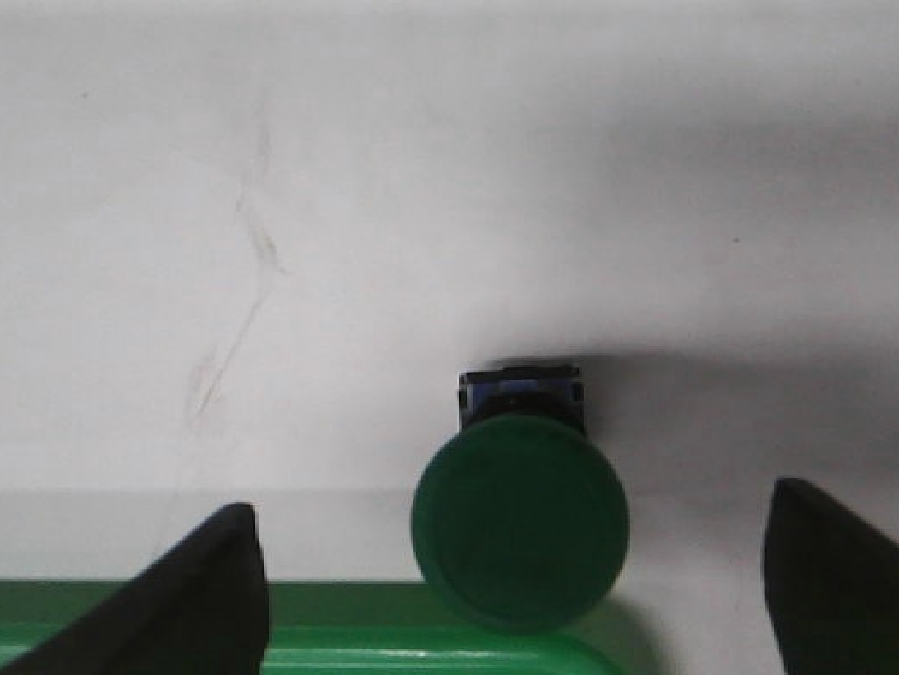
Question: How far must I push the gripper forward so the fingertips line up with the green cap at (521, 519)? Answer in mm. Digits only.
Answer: 29

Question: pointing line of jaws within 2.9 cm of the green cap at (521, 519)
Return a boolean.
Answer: True

